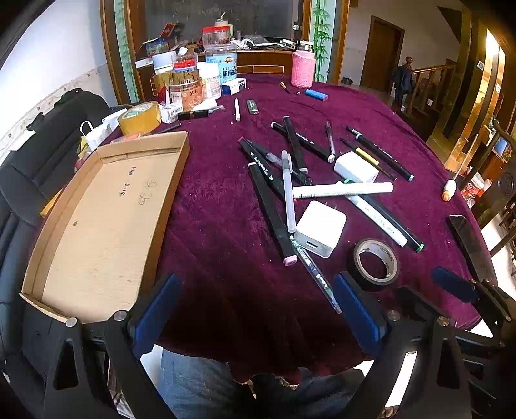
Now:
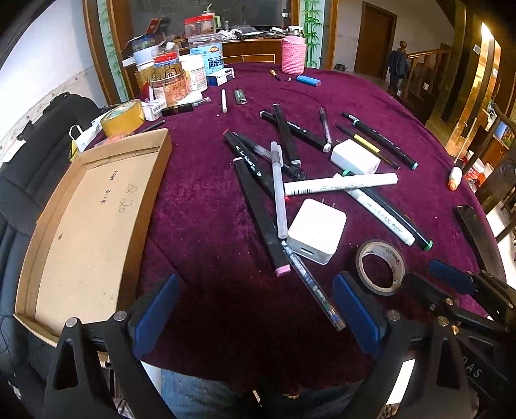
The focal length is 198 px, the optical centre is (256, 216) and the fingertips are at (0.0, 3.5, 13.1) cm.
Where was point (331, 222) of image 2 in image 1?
[333, 222]
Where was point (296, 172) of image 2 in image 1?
[303, 178]
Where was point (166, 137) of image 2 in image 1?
[186, 139]
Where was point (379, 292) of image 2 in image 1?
[374, 282]
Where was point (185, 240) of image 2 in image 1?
[203, 231]
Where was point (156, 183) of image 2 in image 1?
[176, 181]
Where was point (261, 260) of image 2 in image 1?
[271, 251]
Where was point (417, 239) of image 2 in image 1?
[409, 241]
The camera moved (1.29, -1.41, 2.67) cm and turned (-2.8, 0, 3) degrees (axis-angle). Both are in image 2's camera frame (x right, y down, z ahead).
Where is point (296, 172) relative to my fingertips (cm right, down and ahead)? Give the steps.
Match in image 1: (303, 178)
Lens distortion: small
Without the rotation = (303, 178) rotated by (2.8, 0, -3) degrees = (301, 165)
Parallax in y = 165 - 172 = -7 px, too small to triangulate
Depth ≈ 23.3 cm
Right of the camera ≈ 4.8 cm
Down from the camera ≈ -5.4 cm
From the fingertips = (right, down, depth) - fingertips = (4.8, -5.4, 23.3) - (0.0, 3.5, 13.1) = (4.8, -8.9, 10.2) cm
Between the fingers? no
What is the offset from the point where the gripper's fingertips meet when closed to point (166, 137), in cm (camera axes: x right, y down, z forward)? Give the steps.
Match in image 1: (186, 139)
Lens distortion: too large to triangulate
Depth ≈ 24.4 cm
Right of the camera ≈ -12.8 cm
Down from the camera ≈ -11.2 cm
From the fingertips = (right, down, depth) - fingertips = (-12.8, -11.2, 24.4) - (0.0, 3.5, 13.1) = (-12.8, -14.7, 11.3) cm
Between the fingers? no
